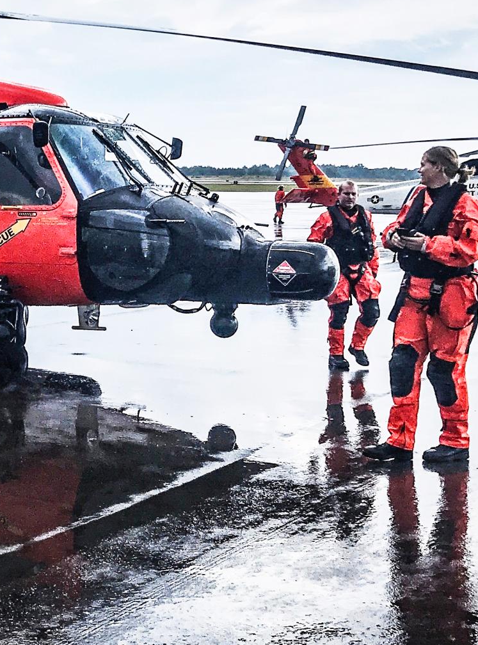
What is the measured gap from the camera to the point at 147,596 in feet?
14.0

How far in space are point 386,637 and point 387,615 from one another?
0.69 ft

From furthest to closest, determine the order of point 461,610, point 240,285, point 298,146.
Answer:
point 298,146 → point 240,285 → point 461,610

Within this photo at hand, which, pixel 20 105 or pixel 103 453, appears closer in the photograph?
pixel 103 453

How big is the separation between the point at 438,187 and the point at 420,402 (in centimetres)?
235

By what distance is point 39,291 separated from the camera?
881 cm

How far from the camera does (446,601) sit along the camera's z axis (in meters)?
4.31

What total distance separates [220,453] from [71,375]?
3.00 m

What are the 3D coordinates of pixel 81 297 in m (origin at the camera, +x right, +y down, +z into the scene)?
(-1.43, -0.23, 8.73)

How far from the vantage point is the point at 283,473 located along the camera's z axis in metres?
6.14

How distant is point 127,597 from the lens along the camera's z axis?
4.26 meters

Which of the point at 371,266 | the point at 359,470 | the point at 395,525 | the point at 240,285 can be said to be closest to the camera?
the point at 395,525

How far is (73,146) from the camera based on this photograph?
866 cm

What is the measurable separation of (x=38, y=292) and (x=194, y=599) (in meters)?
5.09

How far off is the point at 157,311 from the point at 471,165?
7.84 meters

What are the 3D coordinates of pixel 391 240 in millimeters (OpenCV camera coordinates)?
(1012, -541, 6476)

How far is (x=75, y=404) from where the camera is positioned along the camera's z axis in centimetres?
795

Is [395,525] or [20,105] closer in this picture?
[395,525]

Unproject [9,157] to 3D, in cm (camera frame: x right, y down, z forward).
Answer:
(-207, -148, 869)

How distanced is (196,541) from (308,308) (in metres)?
9.79

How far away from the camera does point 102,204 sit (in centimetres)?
841

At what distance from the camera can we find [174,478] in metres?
5.99

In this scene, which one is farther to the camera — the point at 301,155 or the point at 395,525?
the point at 301,155
